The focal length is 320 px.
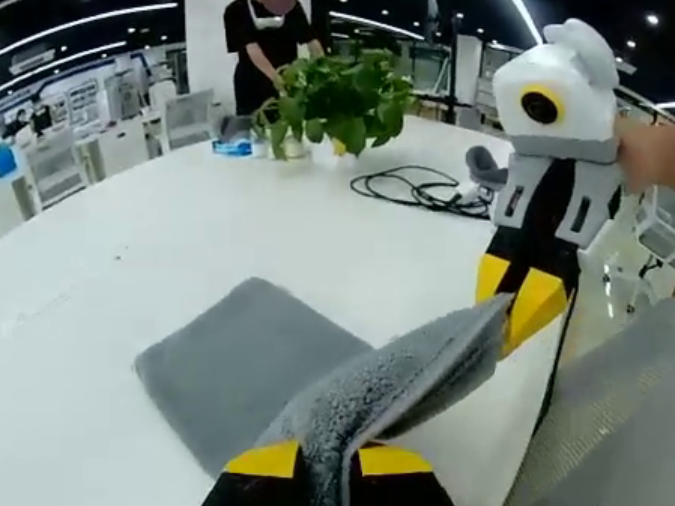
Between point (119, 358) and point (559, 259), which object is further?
point (119, 358)

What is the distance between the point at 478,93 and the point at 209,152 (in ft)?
20.916

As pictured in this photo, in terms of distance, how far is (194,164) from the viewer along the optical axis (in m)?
0.845

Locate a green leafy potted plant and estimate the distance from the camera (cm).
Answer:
(335, 98), 62.4 cm

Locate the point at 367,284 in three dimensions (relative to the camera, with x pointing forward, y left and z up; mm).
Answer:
(397, -37, -39)

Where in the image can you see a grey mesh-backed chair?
(636, 428)

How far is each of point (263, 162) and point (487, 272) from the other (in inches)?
29.39

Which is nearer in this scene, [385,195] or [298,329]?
[298,329]

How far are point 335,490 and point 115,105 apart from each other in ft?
11.849

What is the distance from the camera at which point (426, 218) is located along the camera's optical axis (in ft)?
1.850

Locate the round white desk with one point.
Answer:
(50,338)

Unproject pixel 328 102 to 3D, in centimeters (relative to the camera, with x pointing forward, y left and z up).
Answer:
(63.1, 2.0, 32.4)

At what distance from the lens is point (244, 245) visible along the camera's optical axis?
0.466 metres

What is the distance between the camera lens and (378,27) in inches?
176.23

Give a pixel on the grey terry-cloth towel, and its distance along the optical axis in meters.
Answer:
[263, 365], 0.285 meters

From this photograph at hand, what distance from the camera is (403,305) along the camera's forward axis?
1.199 feet

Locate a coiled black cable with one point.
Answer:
(418, 188)

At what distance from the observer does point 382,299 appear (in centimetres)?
37.4

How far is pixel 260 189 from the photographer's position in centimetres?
65.0

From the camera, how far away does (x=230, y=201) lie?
1.975 feet

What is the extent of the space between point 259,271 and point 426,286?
218mm

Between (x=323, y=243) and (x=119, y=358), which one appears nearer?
(x=119, y=358)
